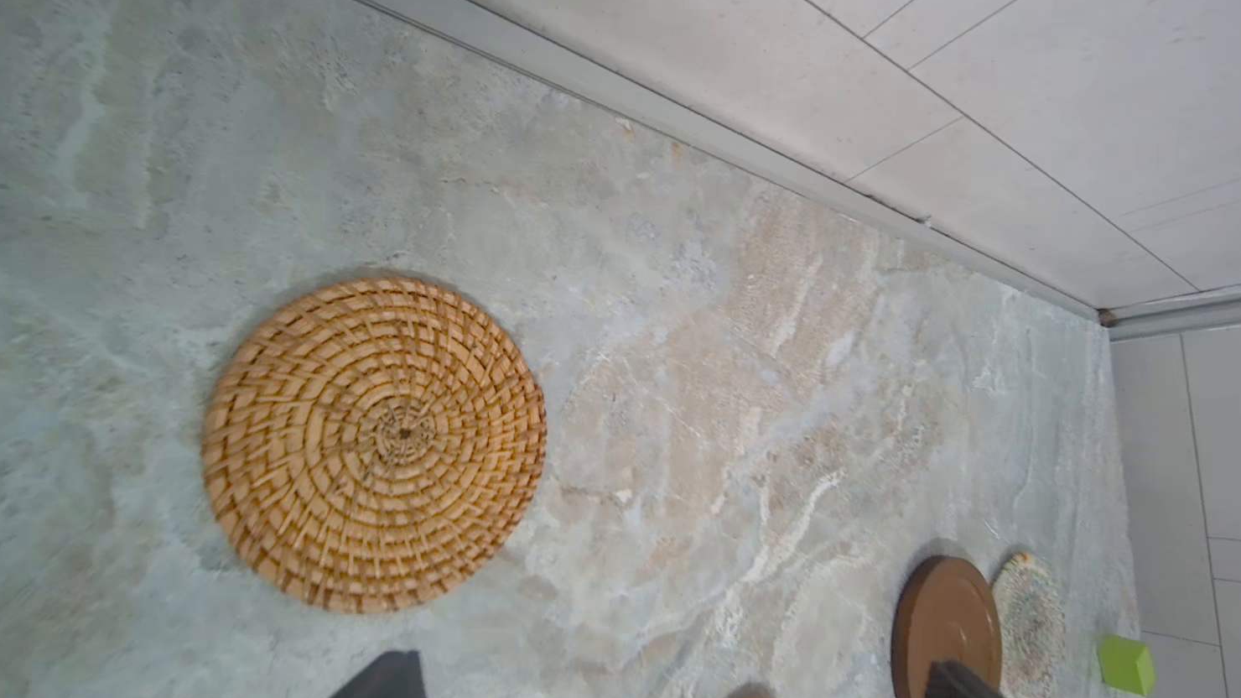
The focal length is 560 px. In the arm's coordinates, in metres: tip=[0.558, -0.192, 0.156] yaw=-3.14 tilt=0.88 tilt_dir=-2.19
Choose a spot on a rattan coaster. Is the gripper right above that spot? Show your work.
Rattan coaster: at (376, 420)
Where the gripper would land: (449, 582)
Gap right in the picture ≈ -0.029 m
Gap up in the picture ≈ 0.053 m
Picture right, in the arm's axes = (cos(yaw), sin(yaw)) = (cos(-3.14), sin(-3.14)) = (-1.000, -0.002)
Picture up, in the arm's axes = (-sin(yaw), cos(yaw)) = (0.002, -1.000)
Move = gap right × picture right + gap up × picture up = -0.029 × (-1.000, -0.002) + 0.053 × (0.002, -1.000) = (0.029, -0.053) m
New position = tip + move = (0.558, -0.192) + (0.029, -0.053) = (0.587, -0.245) m
Length of the move = √(0.029² + (-0.053)²) = 0.060 m
Lined up (within 0.02 m)? 0.060 ≥ 0.02, so no
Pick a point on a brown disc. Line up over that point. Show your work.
Brown disc: at (946, 623)
Where the gripper would land: (449, 582)
Gap right in the picture ≈ 0.310 m
Gap up in the picture ≈ -0.050 m
Picture right, in the arm's axes = (cos(yaw), sin(yaw)) = (cos(-3.14), sin(-3.14)) = (-1.000, -0.002)
Picture up, in the arm's axes = (-sin(yaw), cos(yaw)) = (0.002, -1.000)
Move = gap right × picture right + gap up × picture up = 0.310 × (-1.000, -0.002) + (-0.050) × (0.002, -1.000) = (-0.310, 0.049) m
New position = tip + move = (0.558, -0.192) + (-0.310, 0.049) = (0.248, -0.143) m
Length of the move = √((-0.310)² + 0.049²) = 0.314 m
Lined up to begin with (within 0.02 m)? 0.314 ≥ 0.02, so no
